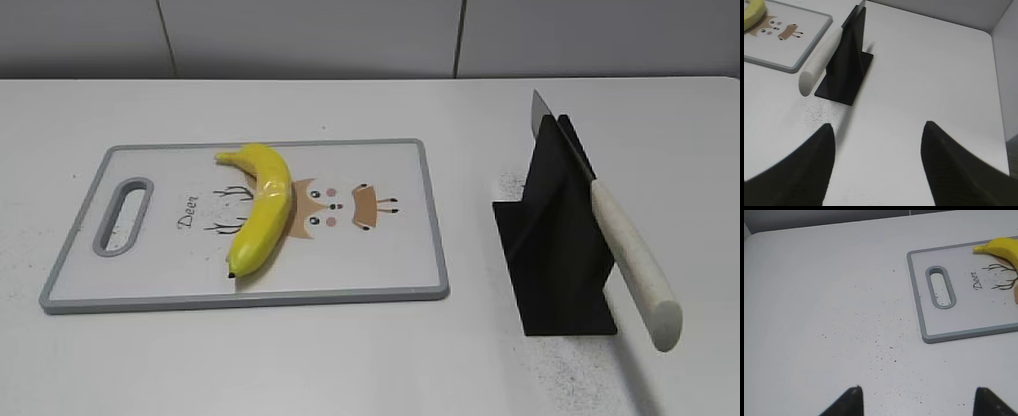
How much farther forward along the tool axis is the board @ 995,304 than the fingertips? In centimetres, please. 32.7 centimetres.
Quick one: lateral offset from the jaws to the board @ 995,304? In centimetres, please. 12.7 centimetres to the right.
